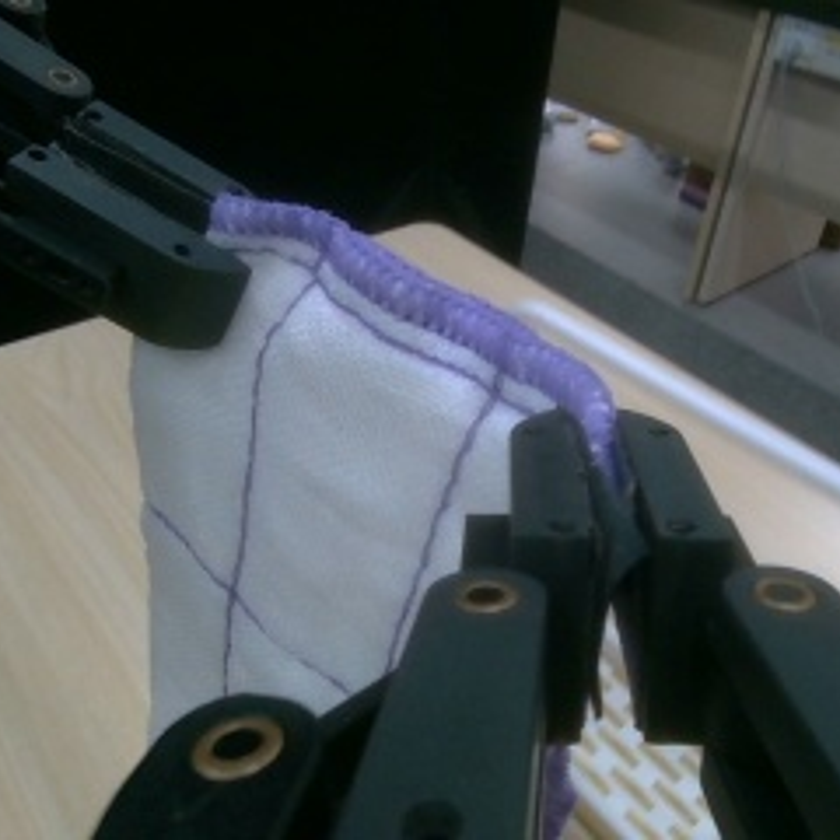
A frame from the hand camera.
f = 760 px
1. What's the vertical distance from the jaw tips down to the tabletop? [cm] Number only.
24.8
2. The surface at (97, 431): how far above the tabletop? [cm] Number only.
0.0
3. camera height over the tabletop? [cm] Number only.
32.3
